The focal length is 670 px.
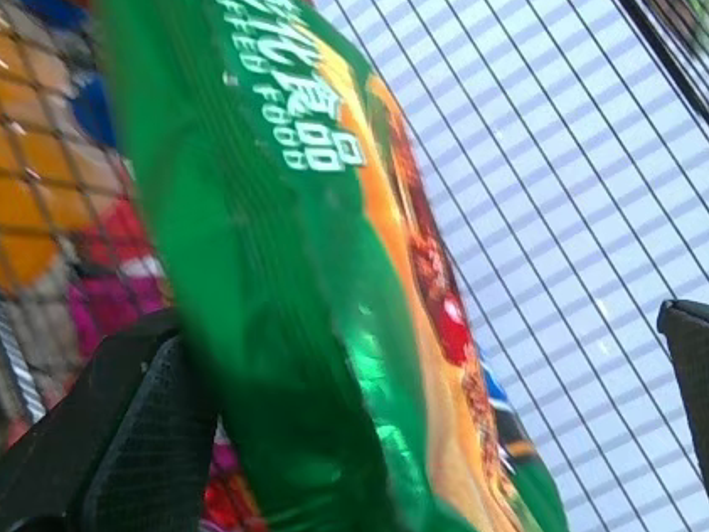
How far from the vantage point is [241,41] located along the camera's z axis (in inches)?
3.21

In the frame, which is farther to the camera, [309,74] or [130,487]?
[309,74]

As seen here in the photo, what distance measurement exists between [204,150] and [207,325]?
20 mm

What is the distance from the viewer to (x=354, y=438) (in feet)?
0.232

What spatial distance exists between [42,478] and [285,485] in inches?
0.99

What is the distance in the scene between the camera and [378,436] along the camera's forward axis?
0.229 feet

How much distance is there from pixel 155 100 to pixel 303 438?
4.4cm

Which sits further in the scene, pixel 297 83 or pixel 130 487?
pixel 297 83

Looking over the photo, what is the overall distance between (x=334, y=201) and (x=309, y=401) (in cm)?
2.3

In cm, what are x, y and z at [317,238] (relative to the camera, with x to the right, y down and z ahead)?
(-0.4, -0.3, 7.4)

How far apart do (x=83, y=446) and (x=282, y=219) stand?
3.1 centimetres

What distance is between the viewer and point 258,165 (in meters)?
0.075

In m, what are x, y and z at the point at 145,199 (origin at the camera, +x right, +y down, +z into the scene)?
(-0.025, -0.008, 0.083)

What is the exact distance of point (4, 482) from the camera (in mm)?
65

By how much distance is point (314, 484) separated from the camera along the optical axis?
0.074 meters

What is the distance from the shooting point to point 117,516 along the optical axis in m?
0.064

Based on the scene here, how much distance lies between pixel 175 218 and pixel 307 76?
0.028 m

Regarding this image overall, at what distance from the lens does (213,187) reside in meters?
0.077

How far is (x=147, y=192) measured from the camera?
83mm

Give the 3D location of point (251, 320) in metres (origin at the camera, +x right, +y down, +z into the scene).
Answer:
(-0.011, 0.006, 0.075)
